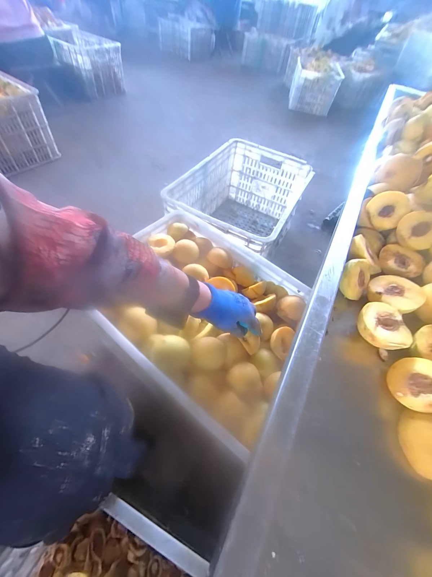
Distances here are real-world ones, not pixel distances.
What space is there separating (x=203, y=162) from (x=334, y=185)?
849 millimetres

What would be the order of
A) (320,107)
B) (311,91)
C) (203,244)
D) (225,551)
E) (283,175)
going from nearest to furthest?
(225,551)
(203,244)
(283,175)
(311,91)
(320,107)

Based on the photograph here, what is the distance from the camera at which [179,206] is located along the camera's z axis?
2.266 ft

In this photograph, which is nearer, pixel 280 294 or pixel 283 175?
pixel 280 294

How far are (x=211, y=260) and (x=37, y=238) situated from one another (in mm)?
430

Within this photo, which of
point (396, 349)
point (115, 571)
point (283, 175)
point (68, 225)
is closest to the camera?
point (68, 225)

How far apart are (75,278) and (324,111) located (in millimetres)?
2713

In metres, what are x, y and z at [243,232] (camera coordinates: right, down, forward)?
(0.071, -0.146, 0.631)

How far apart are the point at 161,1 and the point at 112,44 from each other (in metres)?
0.933

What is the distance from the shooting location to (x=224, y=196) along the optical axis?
115.6 centimetres

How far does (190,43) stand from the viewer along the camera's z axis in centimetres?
194.1

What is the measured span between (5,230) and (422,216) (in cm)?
54.6

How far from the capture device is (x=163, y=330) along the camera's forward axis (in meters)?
0.468

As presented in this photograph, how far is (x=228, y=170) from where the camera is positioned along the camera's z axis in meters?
1.053

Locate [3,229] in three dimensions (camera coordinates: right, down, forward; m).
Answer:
(-0.161, -0.045, 0.183)

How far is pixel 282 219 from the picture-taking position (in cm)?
67.8

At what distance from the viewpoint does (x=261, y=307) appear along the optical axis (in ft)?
1.771

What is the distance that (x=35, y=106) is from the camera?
99.4 cm

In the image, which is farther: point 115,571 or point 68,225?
point 115,571

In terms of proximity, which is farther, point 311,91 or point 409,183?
point 311,91

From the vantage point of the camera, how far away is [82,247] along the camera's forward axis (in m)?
0.248

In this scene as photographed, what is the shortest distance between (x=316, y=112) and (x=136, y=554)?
281.3 centimetres

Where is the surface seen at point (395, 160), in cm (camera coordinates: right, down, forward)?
(34.7, -24.7, 46.6)
